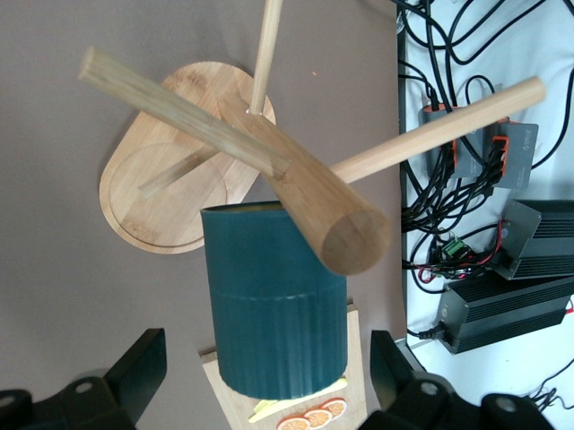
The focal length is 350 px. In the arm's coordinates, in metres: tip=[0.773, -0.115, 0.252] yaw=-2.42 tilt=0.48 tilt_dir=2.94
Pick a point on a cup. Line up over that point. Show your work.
Cup: pixel (273, 304)
Where the gripper would land: (267, 347)
Error right in the picture ≈ 0.006 m
Error up in the picture ≈ 0.022 m
Picture right, in the arm's axes = (cos(yaw), sin(yaw)) = (cos(-2.42), sin(-2.42)) = (-0.751, -0.661)
Picture up, in the arm's axes = (-sin(yaw), cos(yaw)) = (0.661, -0.751)
Move = error right × picture right + error up × picture up = 0.006 × (-0.751, -0.661) + 0.022 × (0.661, -0.751) = (0.010, -0.020) m
Goal = tip + move = (0.773, -0.115) + (0.010, -0.020) = (0.783, -0.135) m
Distance to move = √(0.010² + (-0.020)²) = 0.022 m
Lined up before the move (within 0.02 m)? 0.022 ≥ 0.02, so no
